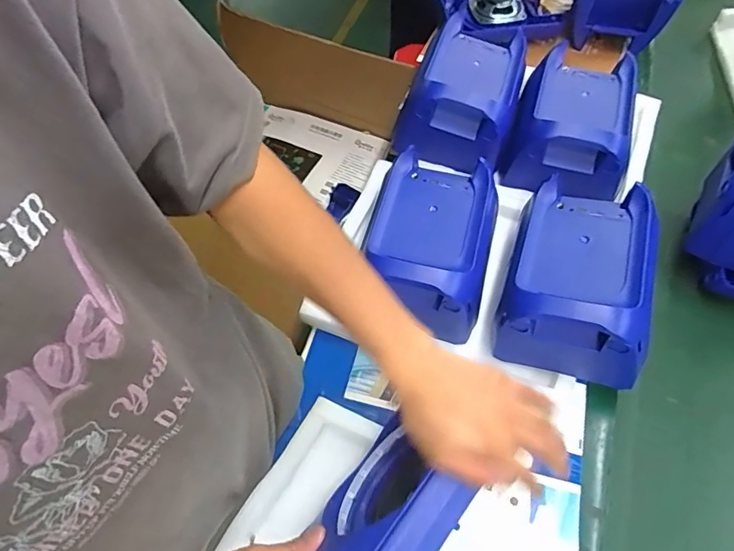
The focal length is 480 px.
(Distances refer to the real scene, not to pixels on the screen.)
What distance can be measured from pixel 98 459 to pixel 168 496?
94 millimetres

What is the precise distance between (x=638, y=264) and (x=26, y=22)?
0.564 meters

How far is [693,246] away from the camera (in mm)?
644

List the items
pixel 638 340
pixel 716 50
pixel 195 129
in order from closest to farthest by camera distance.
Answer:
pixel 195 129 → pixel 638 340 → pixel 716 50

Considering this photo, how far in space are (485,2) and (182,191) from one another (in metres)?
0.846

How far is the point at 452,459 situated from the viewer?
1.247 feet

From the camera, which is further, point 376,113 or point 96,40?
point 376,113

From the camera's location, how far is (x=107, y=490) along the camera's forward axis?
345 millimetres

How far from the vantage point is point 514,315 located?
528mm

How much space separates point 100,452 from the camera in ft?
1.056

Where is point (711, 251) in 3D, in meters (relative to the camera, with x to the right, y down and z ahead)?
(0.451, -0.032, 0.635)

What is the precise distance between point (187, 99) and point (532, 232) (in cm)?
43.3

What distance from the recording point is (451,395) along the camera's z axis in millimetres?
392

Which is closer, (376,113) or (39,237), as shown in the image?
(39,237)

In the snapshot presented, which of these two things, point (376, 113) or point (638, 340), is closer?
point (638, 340)

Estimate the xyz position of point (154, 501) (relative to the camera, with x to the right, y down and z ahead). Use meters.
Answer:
(-0.170, 0.181, 0.388)

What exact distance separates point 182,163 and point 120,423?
179mm

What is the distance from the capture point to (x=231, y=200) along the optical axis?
0.364 m

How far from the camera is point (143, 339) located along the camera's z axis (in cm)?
31.5

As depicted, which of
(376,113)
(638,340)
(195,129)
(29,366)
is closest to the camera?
(29,366)

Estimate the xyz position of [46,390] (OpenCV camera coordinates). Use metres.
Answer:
(-0.176, 0.063, 0.266)

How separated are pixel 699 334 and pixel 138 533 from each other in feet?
2.353

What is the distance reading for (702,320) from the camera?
0.677 metres
